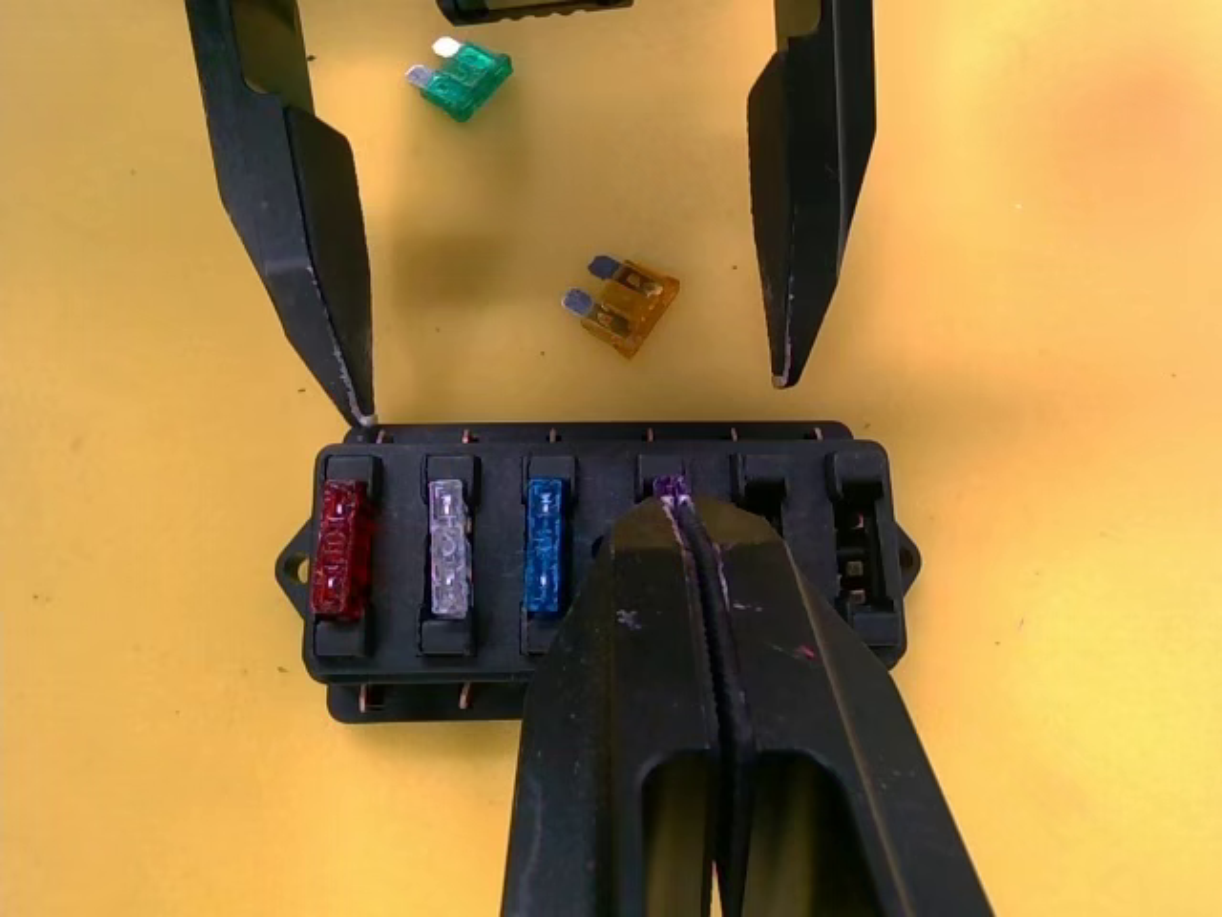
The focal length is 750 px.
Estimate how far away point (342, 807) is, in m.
0.119
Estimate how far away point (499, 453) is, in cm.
11.8
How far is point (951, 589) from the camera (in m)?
0.129
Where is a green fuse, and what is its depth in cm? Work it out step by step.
Pixel: (463, 75)
Edge pixels: (431, 102), (485, 48)
Apparent size = √((485 − 431)² + (102 − 48)²) = 76 px
Actual size ≈ 1.6 cm
Distance = focal length × actual size / apparent size = 750 × 1.6 / 76 = 15.8 cm
